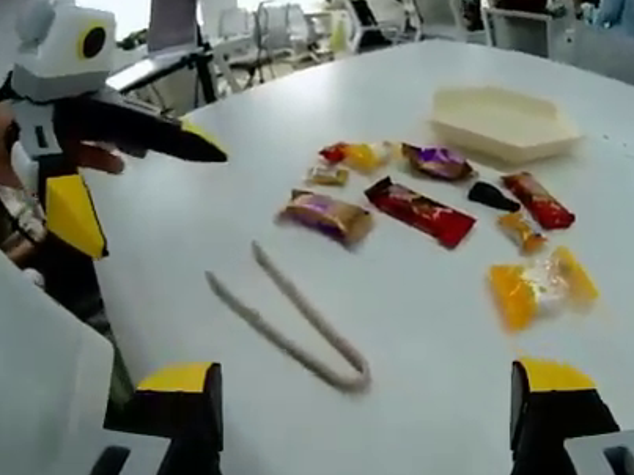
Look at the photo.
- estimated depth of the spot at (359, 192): 0.32 m
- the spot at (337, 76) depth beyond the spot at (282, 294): 0.43 m
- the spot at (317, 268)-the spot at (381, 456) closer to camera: the spot at (381, 456)
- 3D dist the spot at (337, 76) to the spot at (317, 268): 0.56 m
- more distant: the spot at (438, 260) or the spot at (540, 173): the spot at (540, 173)
